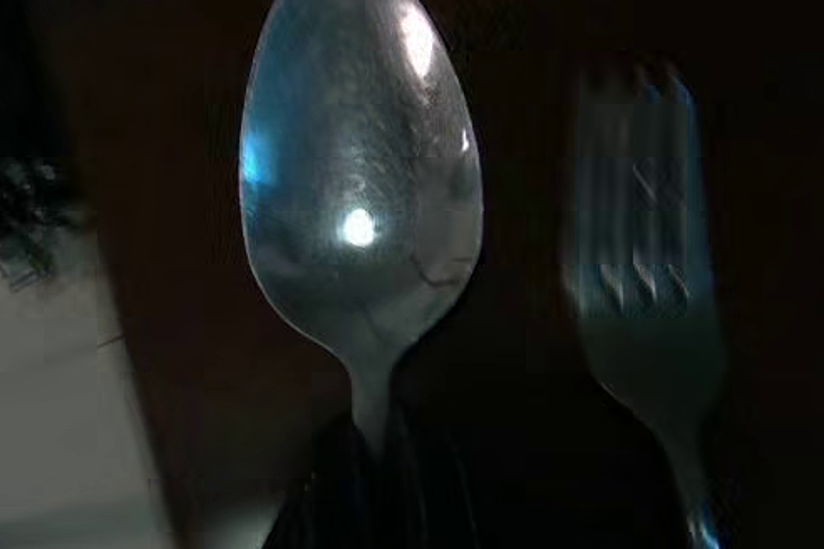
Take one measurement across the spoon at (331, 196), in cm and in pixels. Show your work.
Actual size ≈ 3.9 cm
Opposite edges: (239, 202), (481, 188)
Size in pixels = √((481 - 239)² + (202 - 188)²) = 242 px
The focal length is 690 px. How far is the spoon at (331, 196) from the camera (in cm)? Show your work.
Depth = focal length · actual size / size in pixels = 690 · 3.9 / 242 = 11.1 cm
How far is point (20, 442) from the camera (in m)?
0.80
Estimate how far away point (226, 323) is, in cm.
11.5
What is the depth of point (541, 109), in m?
0.11
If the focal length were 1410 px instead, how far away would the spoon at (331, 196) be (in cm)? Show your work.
Depth = focal length · actual size / size in pixels = 1410 · 3.9 / 242 = 22.7 cm
